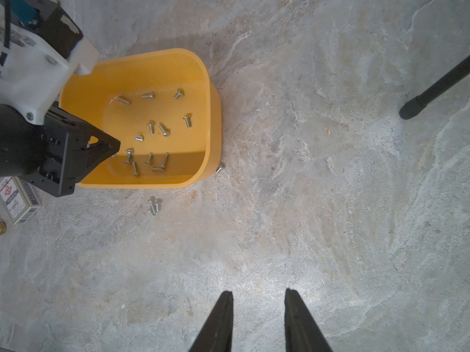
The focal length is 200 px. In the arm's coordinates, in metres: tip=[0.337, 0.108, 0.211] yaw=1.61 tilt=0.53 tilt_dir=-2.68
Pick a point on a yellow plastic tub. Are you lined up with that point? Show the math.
Yellow plastic tub: at (162, 71)
Going straight down, the gripper lands at: (292, 226)
Error right in the image ~ -0.185 m
Error up in the image ~ 0.210 m
Image right, in the arm's axes = (cos(yaw), sin(yaw)) = (cos(1.61), sin(1.61)) = (-0.039, 0.999)
Image up, in the arm's axes = (-sin(yaw), cos(yaw)) = (-0.999, -0.039)
Move = error right * image right + error up * image up = -0.185 * (-0.039, 0.999) + 0.210 * (-0.999, -0.039) = (-0.203, -0.193) m
Target = tip + move = (0.337, 0.108) + (-0.203, -0.193) = (0.134, -0.085) m
Distance to move = sqrt((-0.203)**2 + (-0.193)**2) = 0.280 m
Lined up (within 0.02 m)? 0.280 >= 0.02, so no
